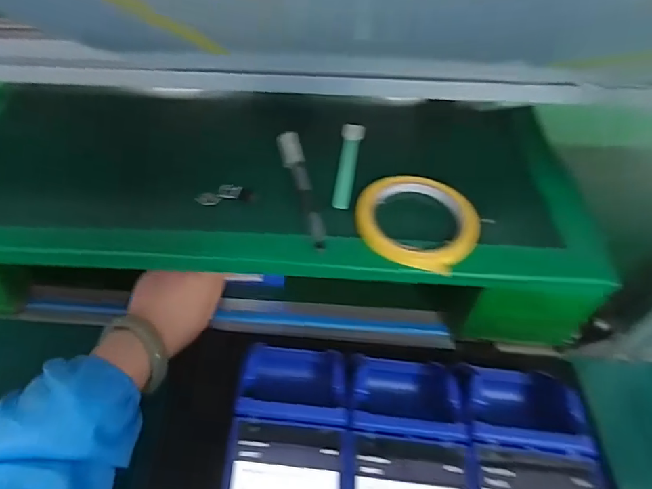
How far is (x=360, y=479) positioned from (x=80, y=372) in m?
0.209

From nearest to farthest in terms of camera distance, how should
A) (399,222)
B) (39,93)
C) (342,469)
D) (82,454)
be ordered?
(82,454) < (342,469) < (39,93) < (399,222)

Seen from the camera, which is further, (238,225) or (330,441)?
(238,225)

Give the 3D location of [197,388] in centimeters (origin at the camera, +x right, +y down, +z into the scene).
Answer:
(-12.1, 13.3, 43.0)

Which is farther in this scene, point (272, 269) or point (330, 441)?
point (272, 269)

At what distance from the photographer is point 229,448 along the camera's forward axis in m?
0.328

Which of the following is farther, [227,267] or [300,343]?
[300,343]

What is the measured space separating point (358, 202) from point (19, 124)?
35.6 cm

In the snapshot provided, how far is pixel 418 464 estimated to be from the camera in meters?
0.337

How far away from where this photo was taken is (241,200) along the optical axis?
1.339 ft

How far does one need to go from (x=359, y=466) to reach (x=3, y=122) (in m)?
0.458

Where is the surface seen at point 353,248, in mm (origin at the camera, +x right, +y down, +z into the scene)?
(20, 3, 386)

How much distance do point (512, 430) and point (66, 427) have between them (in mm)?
300

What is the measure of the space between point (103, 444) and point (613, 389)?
106.3cm

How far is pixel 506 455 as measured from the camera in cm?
34.6

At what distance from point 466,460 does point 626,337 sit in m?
0.196

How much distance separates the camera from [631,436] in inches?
40.81

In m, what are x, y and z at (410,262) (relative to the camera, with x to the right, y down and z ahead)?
(0.063, 0.013, 0.376)

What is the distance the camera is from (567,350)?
46.1cm

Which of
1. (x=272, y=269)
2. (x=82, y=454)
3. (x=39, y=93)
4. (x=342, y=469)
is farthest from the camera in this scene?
(x=39, y=93)

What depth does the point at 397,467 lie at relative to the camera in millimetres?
334

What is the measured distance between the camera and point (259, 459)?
1.077 ft

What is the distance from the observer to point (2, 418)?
29.5 centimetres
